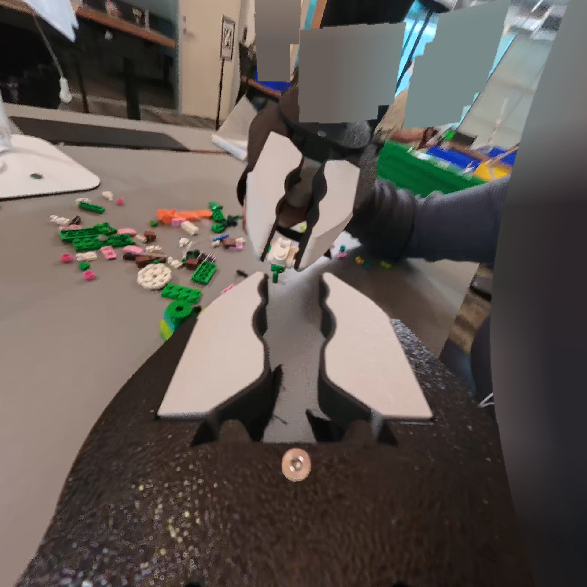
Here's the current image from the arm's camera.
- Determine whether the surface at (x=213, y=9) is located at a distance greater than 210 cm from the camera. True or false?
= true
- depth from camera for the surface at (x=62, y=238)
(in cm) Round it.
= 23
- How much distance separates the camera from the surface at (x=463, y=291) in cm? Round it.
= 43
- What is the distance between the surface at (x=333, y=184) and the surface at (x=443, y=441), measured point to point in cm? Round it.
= 15
